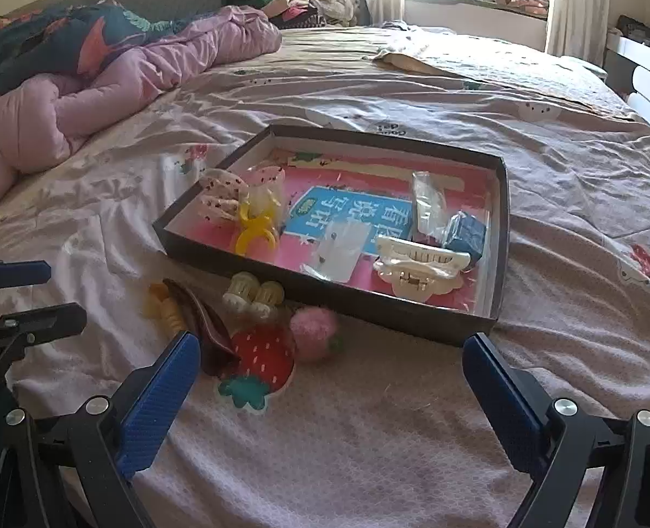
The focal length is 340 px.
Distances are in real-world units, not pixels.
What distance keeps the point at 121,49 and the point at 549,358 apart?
3.523 feet

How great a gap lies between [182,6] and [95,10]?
1.21 metres

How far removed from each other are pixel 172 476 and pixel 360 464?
0.11 m

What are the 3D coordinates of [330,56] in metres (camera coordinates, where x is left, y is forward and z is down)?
(-0.017, 0.937, -0.673)

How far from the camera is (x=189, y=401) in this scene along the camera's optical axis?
0.646 feet

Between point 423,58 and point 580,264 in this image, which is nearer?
point 580,264

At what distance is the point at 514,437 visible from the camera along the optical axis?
7.0cm

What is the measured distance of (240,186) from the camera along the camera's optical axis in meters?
0.33

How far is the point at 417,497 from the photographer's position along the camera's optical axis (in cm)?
14.6

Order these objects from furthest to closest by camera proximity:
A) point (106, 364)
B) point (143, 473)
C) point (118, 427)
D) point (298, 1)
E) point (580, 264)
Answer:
point (298, 1) → point (580, 264) → point (106, 364) → point (143, 473) → point (118, 427)

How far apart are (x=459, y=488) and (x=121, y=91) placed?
958mm

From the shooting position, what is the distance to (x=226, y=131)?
1.586 feet

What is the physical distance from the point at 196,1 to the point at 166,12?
27.0 cm

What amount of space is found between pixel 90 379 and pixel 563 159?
61.1 cm

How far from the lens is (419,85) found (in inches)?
22.73

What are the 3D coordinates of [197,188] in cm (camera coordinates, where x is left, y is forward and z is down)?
(13.8, 33.5, -7.9)

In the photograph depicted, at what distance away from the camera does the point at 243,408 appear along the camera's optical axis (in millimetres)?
196

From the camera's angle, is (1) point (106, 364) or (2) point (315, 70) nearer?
(1) point (106, 364)

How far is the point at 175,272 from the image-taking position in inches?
11.28

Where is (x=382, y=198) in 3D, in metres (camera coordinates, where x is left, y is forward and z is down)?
(-0.060, 0.339, -0.067)

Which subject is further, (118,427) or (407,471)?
(407,471)

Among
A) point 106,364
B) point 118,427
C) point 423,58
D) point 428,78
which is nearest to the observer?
point 118,427

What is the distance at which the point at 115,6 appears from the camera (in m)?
0.60
